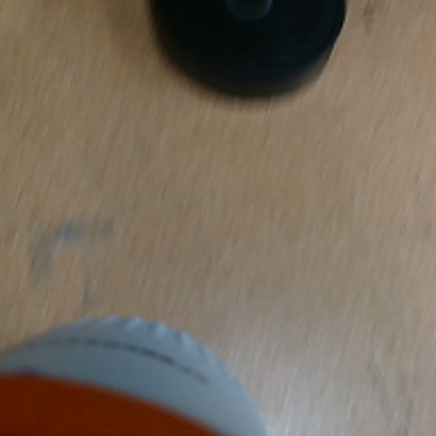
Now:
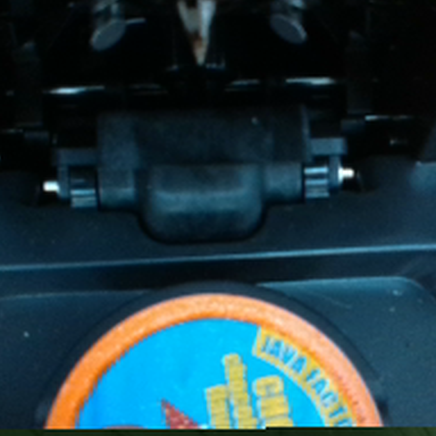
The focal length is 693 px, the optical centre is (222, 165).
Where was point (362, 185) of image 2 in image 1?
out of view
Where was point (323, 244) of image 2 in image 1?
out of view
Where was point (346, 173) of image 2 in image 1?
out of view
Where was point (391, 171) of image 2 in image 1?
out of view
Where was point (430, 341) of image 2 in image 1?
out of view
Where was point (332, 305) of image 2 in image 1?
out of view
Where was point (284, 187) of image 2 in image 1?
out of view
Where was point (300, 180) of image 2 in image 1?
out of view
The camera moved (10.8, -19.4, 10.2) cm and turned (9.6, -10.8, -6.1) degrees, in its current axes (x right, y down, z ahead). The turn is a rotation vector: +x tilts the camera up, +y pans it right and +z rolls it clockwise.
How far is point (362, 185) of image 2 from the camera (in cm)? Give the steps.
Same point in image 1: out of view, so can't triangulate
Depth ~ 13.3 cm
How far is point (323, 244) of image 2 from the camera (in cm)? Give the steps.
Same point in image 1: out of view, so can't triangulate
Depth ~ 12.5 cm
